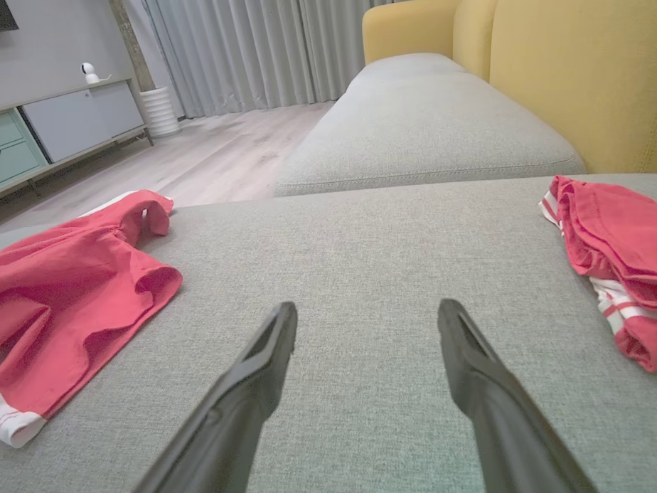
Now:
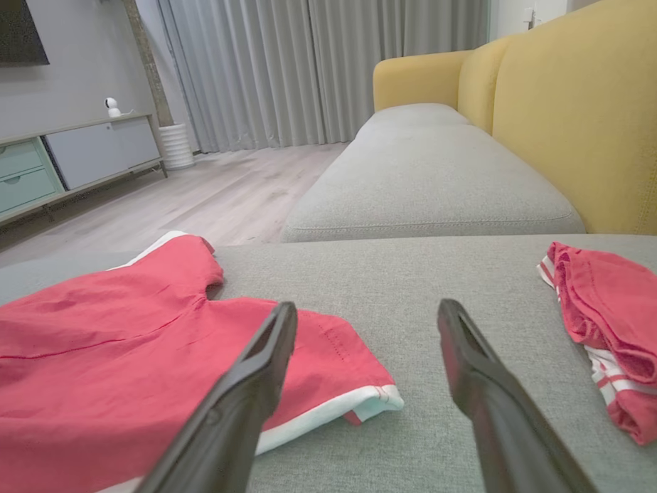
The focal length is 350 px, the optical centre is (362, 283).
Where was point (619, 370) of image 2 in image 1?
[627, 298]
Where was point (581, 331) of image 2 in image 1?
[586, 263]
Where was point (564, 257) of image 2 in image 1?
[568, 189]
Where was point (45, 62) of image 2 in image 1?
[13, 27]
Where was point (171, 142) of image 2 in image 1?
[154, 108]
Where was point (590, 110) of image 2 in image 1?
[593, 44]
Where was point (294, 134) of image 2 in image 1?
[282, 94]
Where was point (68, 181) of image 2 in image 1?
[51, 153]
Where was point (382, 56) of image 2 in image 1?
[371, 6]
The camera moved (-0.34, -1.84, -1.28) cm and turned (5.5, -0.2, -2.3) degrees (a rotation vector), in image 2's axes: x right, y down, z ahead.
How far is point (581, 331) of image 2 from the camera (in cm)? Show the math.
Same point in image 1: (586, 263)
Lens distortion: small
With the camera's turn undone = (586, 263) rotated by (-5.5, 0.2, 2.3) degrees = (588, 306)
Disparity in y = 306 - 331 = -25 px
Pixels from centre = 306 - 283 = 23 px
Depth = (focal length × move down - pixels from centre × move ahead) / disparity = (350 × (-1.84) - 23 × (-1.28)) / (-25) = (-644 - (-29.44)) / (-25) = -614.56 / (-25) = 24.6 cm
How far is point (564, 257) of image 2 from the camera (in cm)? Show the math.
Same point in image 1: (568, 189)
Lens distortion: small
With the camera's turn undone = (568, 189) rotated by (-5.5, 0.2, 2.3) degrees = (568, 232)
Disparity in y = 232 - 257 = -25 px
Pixels from centre = 232 - 283 = -51 px
Depth = (focal length × move down - pixels from centre × move ahead) / disparity = (350 × (-1.84) - (-51) × (-1.28)) / (-25) = (-644 - 65.28) / (-25) = -709.28 / (-25) = 28.4 cm
